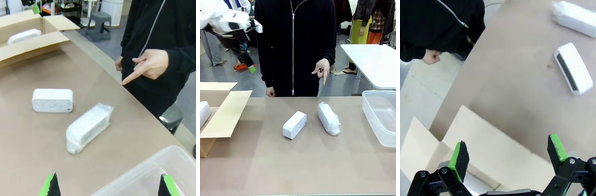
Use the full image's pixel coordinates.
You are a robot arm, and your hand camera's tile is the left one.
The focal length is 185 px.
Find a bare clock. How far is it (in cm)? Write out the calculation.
Location: (53, 101)
Opposite edges: (31, 100), (73, 100)
Size in the image = 73 - 31 = 42 px
Real size ≈ 13.6 cm
Distance = focal length × real size / size in the image = 185 × 13.6 / 42 = 59.9 cm
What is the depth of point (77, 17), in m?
2.948
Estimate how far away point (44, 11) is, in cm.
290.6
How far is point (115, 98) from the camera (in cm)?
70.6
